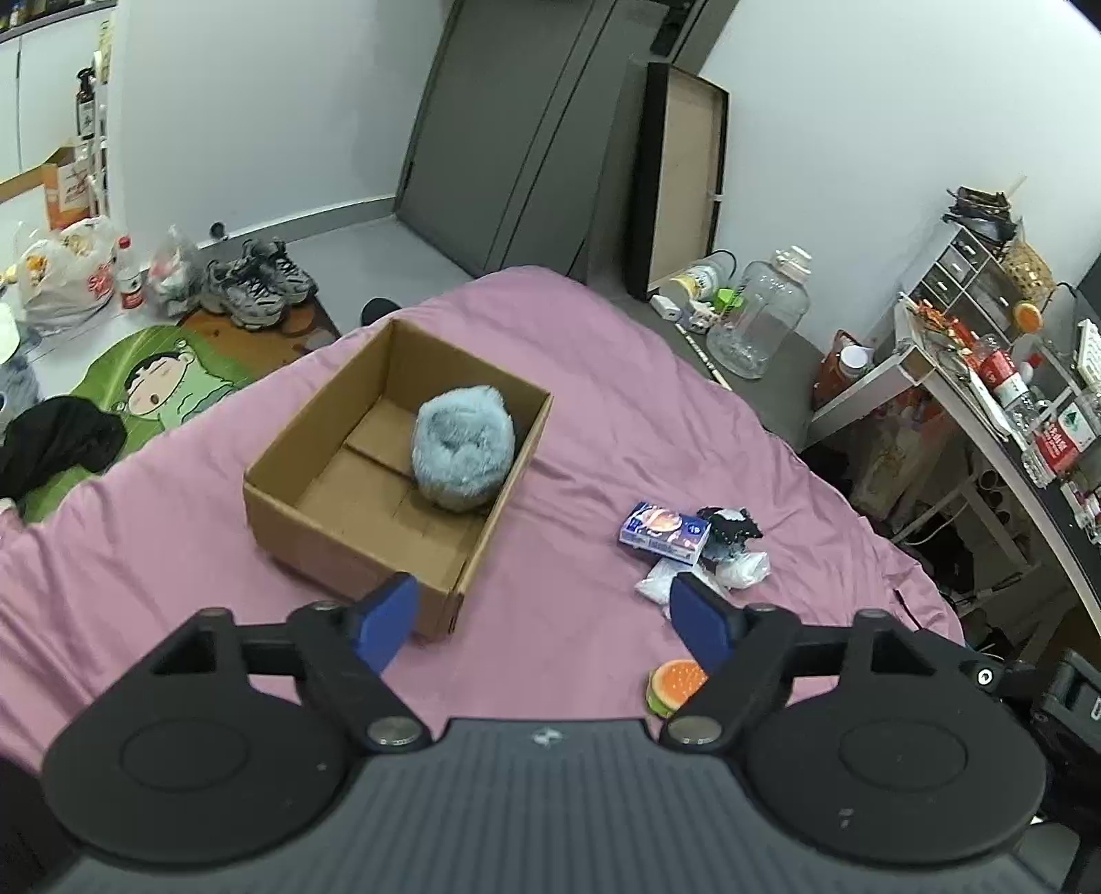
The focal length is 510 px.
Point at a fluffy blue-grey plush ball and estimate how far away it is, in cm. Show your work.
Location: (464, 439)
Opposite edges: (463, 388), (463, 511)
Span in pixels = 511 - 388 = 123 px
Real span ≈ 9.5 cm
Depth = focal length * real span / span in pixels = 510 * 9.5 / 123 = 39.4 cm
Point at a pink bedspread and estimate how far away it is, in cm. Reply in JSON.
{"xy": [146, 544], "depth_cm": 30.1}
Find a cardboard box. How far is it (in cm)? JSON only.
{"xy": [334, 504], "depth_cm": 38.5}
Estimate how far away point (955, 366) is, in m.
0.515
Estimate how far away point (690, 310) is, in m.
0.820
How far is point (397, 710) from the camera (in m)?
0.064
